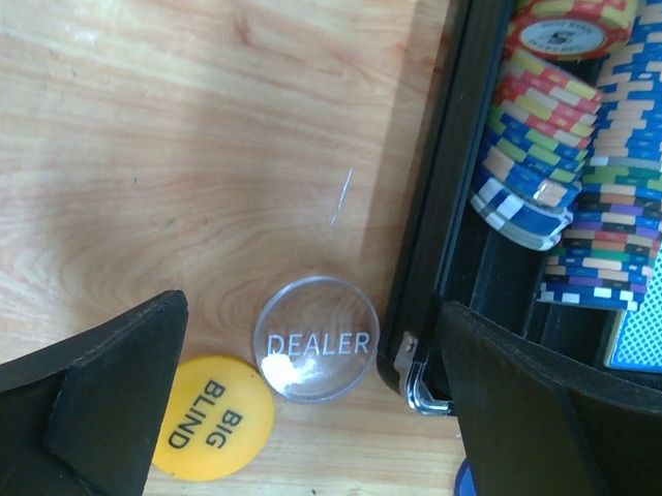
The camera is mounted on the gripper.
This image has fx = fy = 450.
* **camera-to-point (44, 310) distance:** 0.139 m.
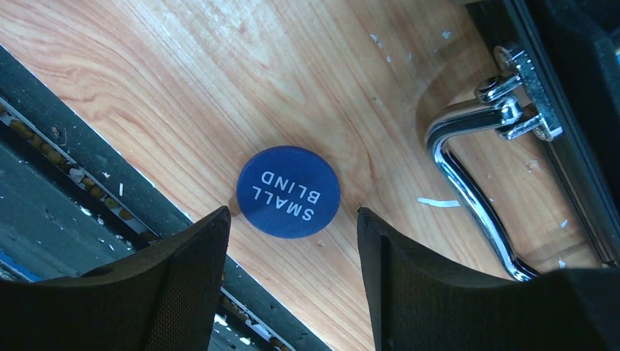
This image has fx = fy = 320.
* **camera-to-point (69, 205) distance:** 0.157 m.
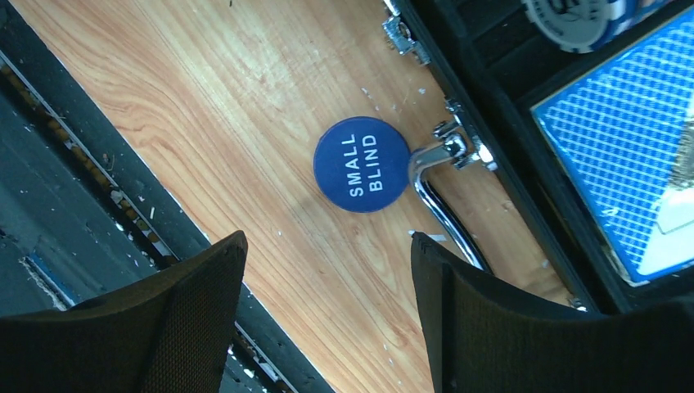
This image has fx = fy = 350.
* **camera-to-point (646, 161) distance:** 0.132 m.
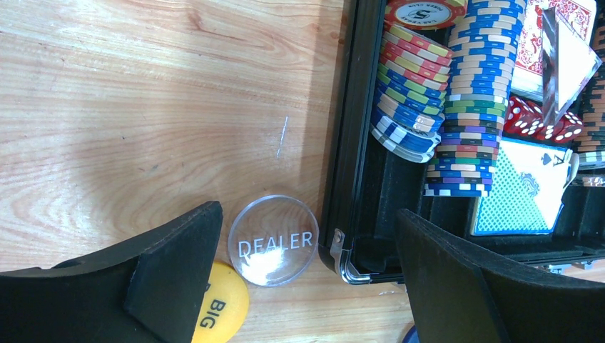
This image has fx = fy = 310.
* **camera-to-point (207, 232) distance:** 0.131 m.
